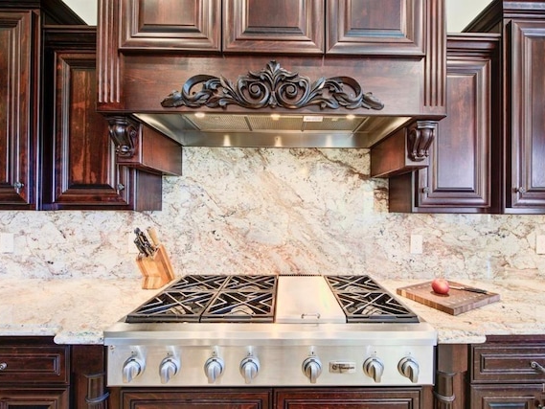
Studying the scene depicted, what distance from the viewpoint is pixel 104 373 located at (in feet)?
3.82

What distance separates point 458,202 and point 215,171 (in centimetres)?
142

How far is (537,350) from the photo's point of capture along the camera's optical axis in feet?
3.79

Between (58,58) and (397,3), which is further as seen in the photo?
(58,58)

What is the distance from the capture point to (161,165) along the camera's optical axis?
161 cm

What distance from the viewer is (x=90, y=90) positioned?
1.54 m

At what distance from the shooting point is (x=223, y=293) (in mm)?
1504

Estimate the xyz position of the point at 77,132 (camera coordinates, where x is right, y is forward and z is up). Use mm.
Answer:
(-1001, 1554, 368)

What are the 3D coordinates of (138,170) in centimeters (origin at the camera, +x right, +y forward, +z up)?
(-72, 162, 18)

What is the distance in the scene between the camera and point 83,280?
6.16 feet

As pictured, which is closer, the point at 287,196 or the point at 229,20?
the point at 229,20

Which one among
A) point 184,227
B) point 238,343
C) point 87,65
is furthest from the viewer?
point 184,227

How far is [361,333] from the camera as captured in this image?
1111mm

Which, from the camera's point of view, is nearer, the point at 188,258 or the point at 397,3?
the point at 397,3

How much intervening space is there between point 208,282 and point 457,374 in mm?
1267

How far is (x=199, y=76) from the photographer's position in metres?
1.29

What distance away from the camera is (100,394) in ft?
3.81

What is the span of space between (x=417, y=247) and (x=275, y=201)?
3.17ft

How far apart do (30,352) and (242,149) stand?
1.40 metres

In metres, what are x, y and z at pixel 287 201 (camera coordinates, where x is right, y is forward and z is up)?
(0.10, 1.92, 0.02)

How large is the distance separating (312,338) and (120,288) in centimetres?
116

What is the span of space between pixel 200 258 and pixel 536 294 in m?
1.93

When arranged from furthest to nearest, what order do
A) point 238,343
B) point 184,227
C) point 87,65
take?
point 184,227 → point 87,65 → point 238,343
